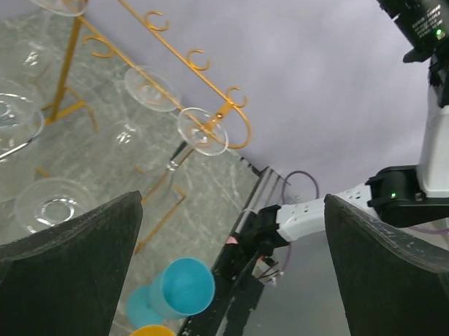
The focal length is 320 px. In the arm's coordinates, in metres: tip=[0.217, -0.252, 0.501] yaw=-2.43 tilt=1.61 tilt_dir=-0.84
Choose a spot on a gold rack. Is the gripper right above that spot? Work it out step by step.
Gold rack: pixel (235, 106)
Spot straight below the gripper: below the picture
Offset right in the picture ≈ 0.084 m
Offset up in the picture ≈ 0.279 m
Picture right, in the arm's axes = (cos(yaw), sin(yaw)) = (cos(-2.43), sin(-2.43)) = (-0.757, -0.653)
Picture up, in the arm's axes = (-sin(yaw), cos(yaw)) = (0.653, -0.757)
Move = offset right × picture right + offset up × picture up = 0.084 × (-0.757, -0.653) + 0.279 × (0.653, -0.757) = (0.119, -0.266) m
Goal = tip + move = (0.217, -0.252) + (0.119, -0.266) = (0.336, -0.518) m
Distance to move = √(0.119² + (-0.266)²) = 0.291 m
Lined up (within 0.02 m)? 0.291 ≥ 0.02, so no
